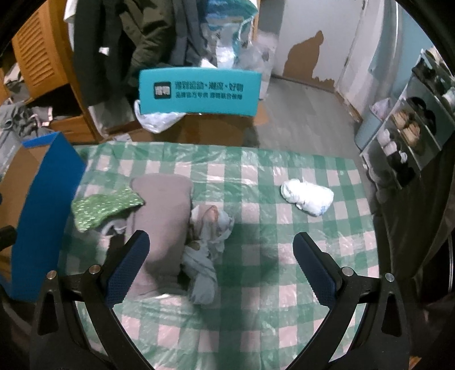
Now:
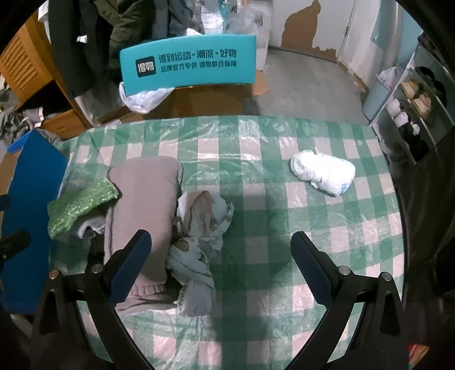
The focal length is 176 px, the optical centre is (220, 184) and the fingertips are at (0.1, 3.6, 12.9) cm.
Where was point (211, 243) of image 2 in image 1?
[216, 246]
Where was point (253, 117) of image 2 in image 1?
[253, 149]
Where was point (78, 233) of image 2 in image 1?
[102, 230]
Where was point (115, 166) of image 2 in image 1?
[136, 178]
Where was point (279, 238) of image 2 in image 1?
[269, 246]
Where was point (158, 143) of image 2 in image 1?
[174, 163]
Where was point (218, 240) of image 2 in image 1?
[221, 245]
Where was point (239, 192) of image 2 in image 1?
[238, 209]
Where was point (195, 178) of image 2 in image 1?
[204, 196]
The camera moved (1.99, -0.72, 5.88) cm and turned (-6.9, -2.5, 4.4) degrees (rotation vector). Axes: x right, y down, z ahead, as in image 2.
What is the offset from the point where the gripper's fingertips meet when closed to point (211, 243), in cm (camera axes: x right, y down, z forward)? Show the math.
Match in image 1: (216, 246)
Lens distortion: small
Corrected for the turn = (216, 246) rotated by (6.9, 2.5, -4.4) degrees = (228, 223)
Disparity in y = 223 − 243 = -20 px
Pixels from centre = 223 − 184 = 39 px
Depth = (focal length × move down − pixels from centre × move ahead) / disparity = (176 × (-0.72) − 39 × 5.88) / (-20) = (-126.72 − 229.32) / (-20) = -356.04 / (-20) = 17.8 cm
Right of the camera ≈ -0.9 cm
Down from the camera ≈ 6.3 cm
From the fingertips = (right, down, depth) − fingertips = (-0.9, 6.3, 17.8) − (0.1, 3.6, 12.9) = (-1.0, 2.7, 4.9) cm
Would the fingertips close on that exact spot? no
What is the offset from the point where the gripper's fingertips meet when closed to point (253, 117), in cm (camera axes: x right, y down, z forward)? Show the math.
Match in image 1: (253, 149)
Lens distortion: small
Corrected for the turn = (253, 149) rotated by (6.9, 2.5, -4.4) degrees = (259, 123)
Disparity in x = 259 − 253 = 6 px, too small to triangulate
Depth ≈ 24.8 cm
Right of the camera ≈ 4.9 cm
Down from the camera ≈ -10.0 cm
From the fingertips = (right, down, depth) − fingertips = (4.9, -10.0, 24.8) − (0.1, 3.6, 12.9) = (4.8, -13.6, 11.9) cm
Would the fingertips close on that exact spot? no
